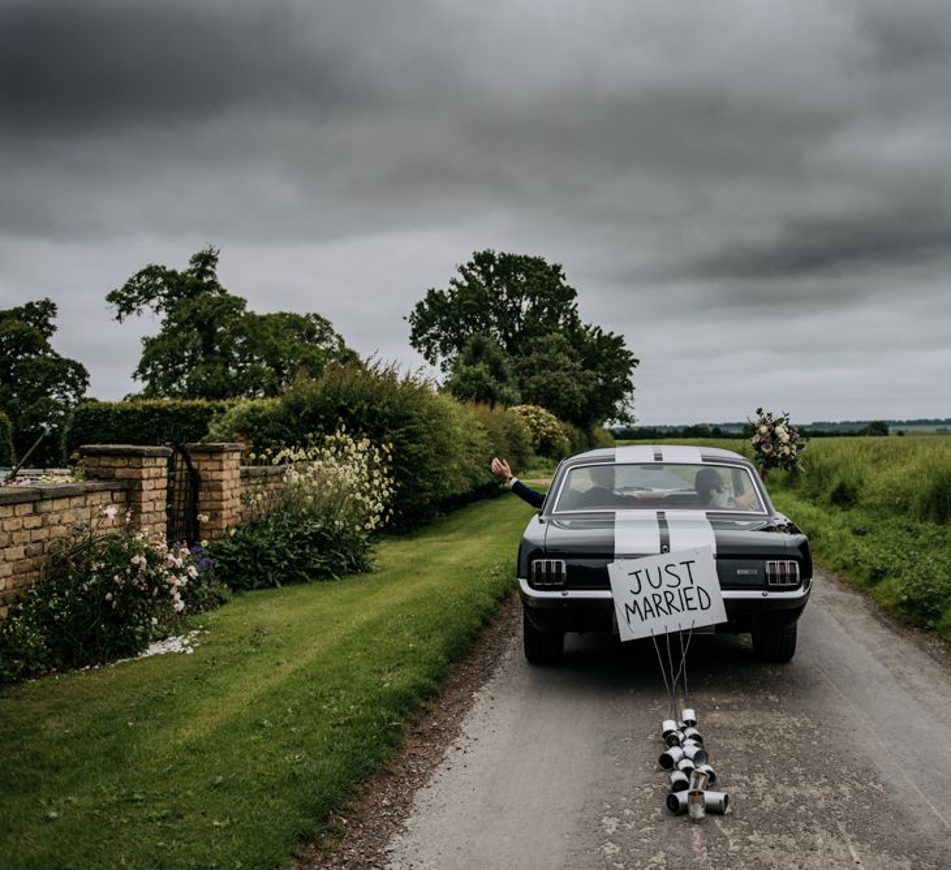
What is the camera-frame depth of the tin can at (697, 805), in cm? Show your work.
Edges: (695, 789), (696, 821)
Physical size parallel to the image plane ≈ 15.0 cm
Apparent size = √((696 − 695)² + (821 − 789)²) = 32 px
Focal length ≈ 910 px
Depth = focal length × physical size ÷ apparent size = 910 × 15.0 ÷ 32 = 426.6 cm
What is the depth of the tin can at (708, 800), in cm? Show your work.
Edges: (666, 802), (729, 801)
Physical size parallel to the image plane ≈ 29.6 cm
Apparent size = √((729 − 666)² + (802 − 801)²) = 63 px
Depth = focal length × physical size ÷ apparent size = 910 × 29.6 ÷ 63 = 427.6 cm
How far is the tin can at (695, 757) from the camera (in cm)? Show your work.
Edges: (683, 756), (708, 757)
Physical size parallel to the image plane ≈ 13.0 cm
Apparent size = √((708 − 683)² + (757 − 756)²) = 25 px
Depth = focal length × physical size ÷ apparent size = 910 × 13.0 ÷ 25 = 473.2 cm
